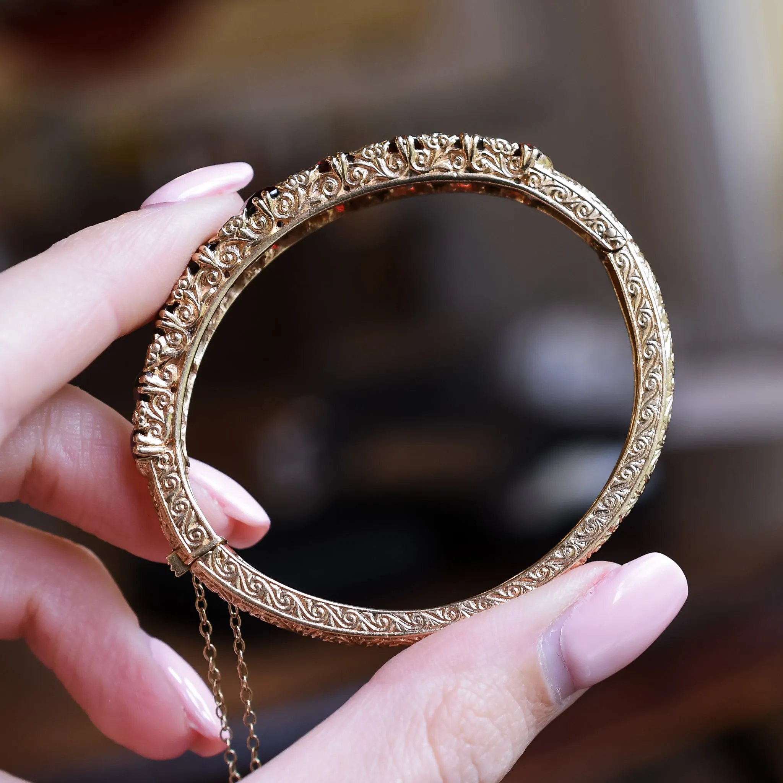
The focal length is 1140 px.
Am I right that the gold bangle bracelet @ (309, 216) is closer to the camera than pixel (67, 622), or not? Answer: Yes
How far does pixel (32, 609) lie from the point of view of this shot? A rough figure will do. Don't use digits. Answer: Fifteen centimetres
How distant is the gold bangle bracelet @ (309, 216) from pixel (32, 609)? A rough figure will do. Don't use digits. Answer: Seven centimetres
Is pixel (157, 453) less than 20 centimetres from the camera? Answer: Yes
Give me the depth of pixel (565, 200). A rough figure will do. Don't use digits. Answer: Thirteen centimetres
